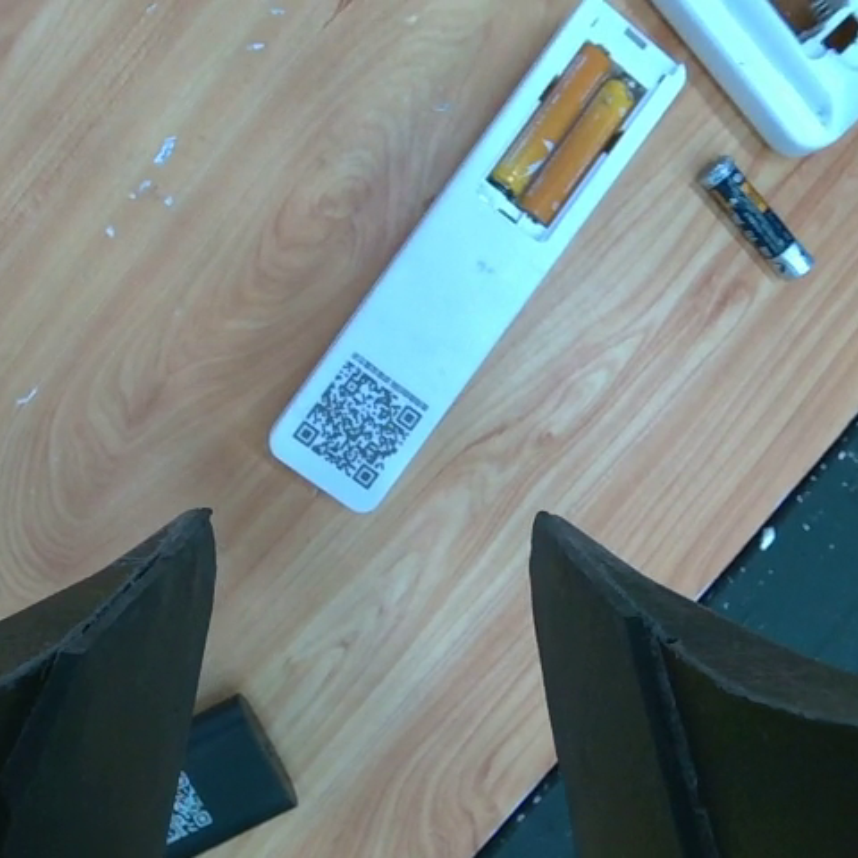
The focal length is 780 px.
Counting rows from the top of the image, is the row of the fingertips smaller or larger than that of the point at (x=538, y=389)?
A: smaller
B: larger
B: larger
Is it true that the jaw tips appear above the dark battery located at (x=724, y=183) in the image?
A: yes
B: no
B: no
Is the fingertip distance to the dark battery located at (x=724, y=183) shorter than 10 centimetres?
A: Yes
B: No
B: No
